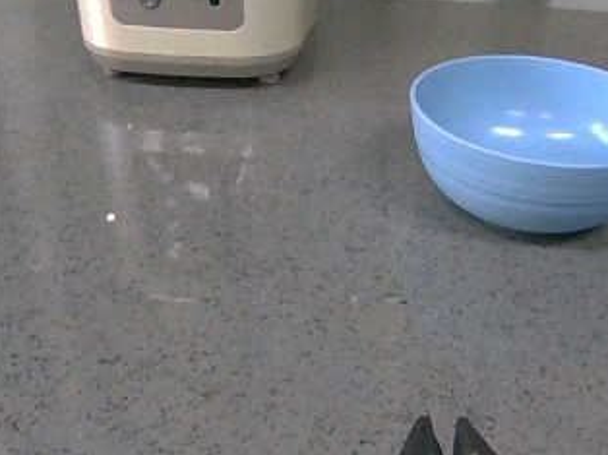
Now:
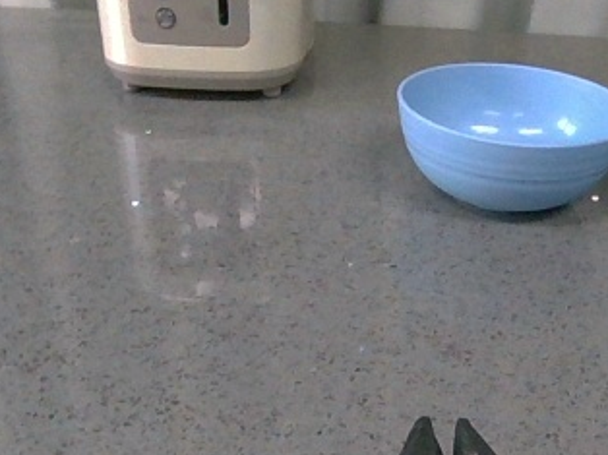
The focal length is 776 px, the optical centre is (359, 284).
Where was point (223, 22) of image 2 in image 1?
[214, 1]
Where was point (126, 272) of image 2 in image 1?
[97, 307]
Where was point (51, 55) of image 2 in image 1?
[28, 30]
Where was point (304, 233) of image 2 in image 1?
[302, 257]
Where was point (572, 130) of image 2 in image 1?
[607, 137]
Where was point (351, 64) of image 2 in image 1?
[357, 44]
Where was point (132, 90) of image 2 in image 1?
[114, 75]
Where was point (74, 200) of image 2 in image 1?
[42, 213]
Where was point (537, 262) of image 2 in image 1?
[567, 297]
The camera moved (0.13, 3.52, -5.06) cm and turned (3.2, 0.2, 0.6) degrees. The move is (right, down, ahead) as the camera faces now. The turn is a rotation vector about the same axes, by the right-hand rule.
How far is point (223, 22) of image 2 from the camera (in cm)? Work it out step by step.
Same point in image 1: (214, 1)
Lens distortion: small
Corrected for the turn = (214, 1) rotated by (-3.2, -0.2, -0.6) degrees = (211, 51)
Parallax in y = 51 - 22 = 29 px
Pixels from centre = 51 - 284 = -233 px
Depth = (focal length · move down - pixels from centre · move ahead) / parallax = (776 · 3.52 - (-233) · (-5.06)) / 29 = (2731.52 - 1178.98) / 29 = 1552.54 / 29 = 53.5 cm
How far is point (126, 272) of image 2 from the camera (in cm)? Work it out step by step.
Same point in image 1: (97, 307)
Lens distortion: small
Corrected for the turn = (97, 307) rotated by (-3.2, -0.2, -0.6) degrees = (94, 353)
Parallax in y = 353 - 272 = 81 px
Pixels from centre = 353 - 284 = 69 px
Depth = (focal length · move down - pixels from centre · move ahead) / parallax = (776 · 3.52 - 69 · (-5.06)) / 81 = (2731.52 - (-349.14)) / 81 = 3080.66 / 81 = 38.0 cm
